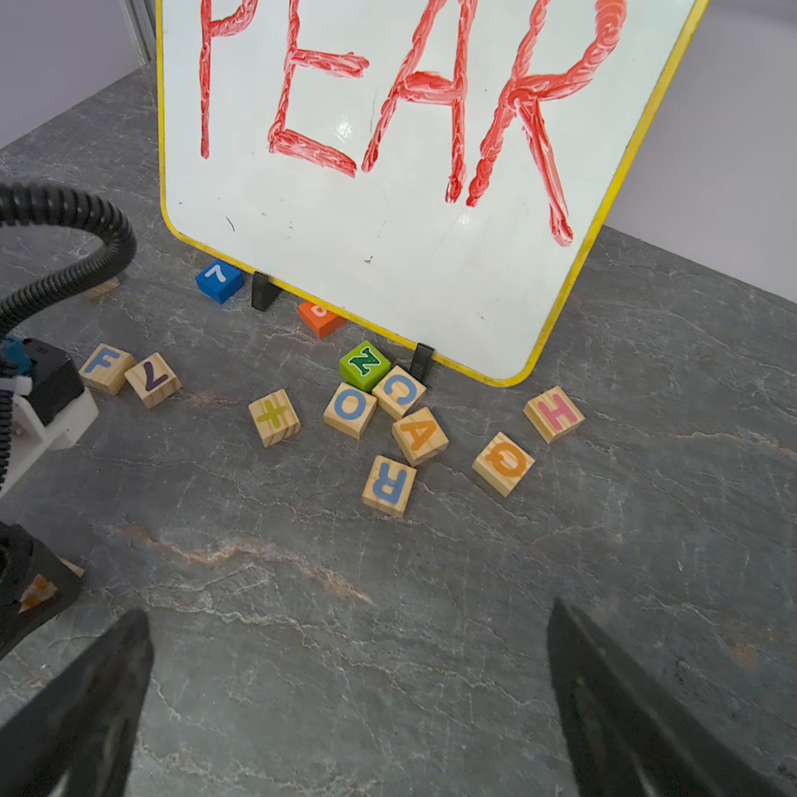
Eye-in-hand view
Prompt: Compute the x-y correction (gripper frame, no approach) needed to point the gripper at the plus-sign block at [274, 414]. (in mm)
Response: Left 56mm; down 86mm

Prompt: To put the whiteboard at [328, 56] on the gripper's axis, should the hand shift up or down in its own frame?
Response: Up

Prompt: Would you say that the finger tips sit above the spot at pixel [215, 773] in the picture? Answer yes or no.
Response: Yes

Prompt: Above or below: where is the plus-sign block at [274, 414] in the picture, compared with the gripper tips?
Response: Above

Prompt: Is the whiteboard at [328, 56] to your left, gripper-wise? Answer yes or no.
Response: Yes

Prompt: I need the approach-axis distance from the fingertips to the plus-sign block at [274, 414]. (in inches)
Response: 9.0in

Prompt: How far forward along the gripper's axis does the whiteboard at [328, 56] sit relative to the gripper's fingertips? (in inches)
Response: 11.7in

